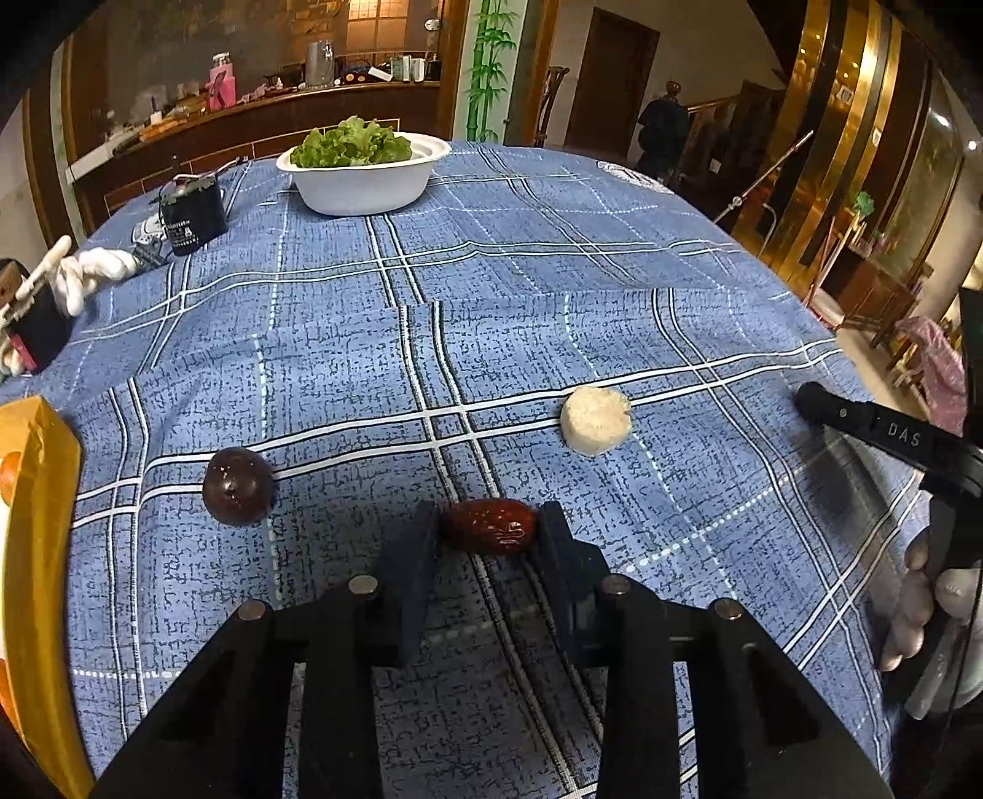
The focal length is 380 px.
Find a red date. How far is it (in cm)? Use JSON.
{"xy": [490, 526], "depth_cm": 11.2}
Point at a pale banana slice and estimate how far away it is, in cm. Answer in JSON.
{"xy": [595, 420], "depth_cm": 14.5}
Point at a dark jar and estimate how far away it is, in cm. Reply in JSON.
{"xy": [192, 216], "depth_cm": 20.1}
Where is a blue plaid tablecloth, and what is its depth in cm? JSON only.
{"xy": [553, 277], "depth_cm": 23.3}
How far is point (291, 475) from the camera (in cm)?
12.6
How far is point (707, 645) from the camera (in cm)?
5.6
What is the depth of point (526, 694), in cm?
9.2
